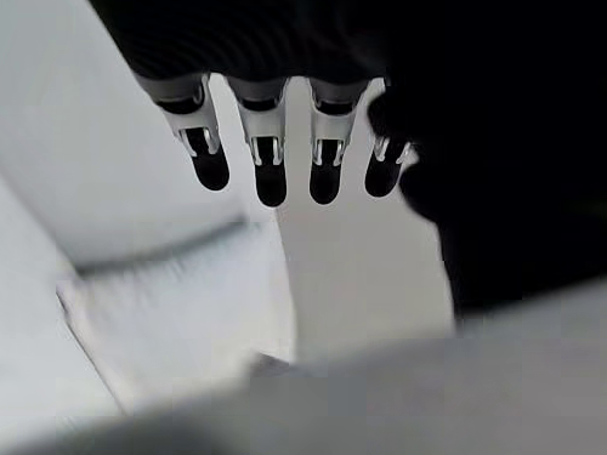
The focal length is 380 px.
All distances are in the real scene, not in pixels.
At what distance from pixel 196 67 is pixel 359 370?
6.5cm

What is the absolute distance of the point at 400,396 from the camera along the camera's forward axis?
6.6 cm

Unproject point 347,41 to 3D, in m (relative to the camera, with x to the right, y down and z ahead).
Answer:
(0.007, -0.028, 0.060)

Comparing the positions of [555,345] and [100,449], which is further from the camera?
[100,449]

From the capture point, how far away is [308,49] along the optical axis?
0.065 meters

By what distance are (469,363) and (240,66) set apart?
66mm

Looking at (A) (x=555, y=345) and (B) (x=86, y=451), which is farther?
(B) (x=86, y=451)

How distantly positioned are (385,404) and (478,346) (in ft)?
0.066

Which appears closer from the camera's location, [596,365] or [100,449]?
[596,365]

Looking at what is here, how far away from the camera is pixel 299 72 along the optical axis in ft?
0.230

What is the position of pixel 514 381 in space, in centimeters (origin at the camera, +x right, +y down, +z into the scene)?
(3.5, 2.6, 6.2)

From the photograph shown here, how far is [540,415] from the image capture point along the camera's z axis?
5.8 centimetres

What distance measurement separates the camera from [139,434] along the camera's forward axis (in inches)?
3.29

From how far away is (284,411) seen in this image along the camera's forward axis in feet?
0.231

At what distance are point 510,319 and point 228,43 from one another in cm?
6.9

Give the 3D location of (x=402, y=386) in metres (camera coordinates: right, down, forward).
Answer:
(0.018, 0.029, 0.067)

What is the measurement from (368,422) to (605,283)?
0.048m

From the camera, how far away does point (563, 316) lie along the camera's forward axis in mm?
66

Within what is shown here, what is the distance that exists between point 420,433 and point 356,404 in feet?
0.039

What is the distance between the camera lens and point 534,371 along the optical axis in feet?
0.205

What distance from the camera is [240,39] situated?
0.065 metres
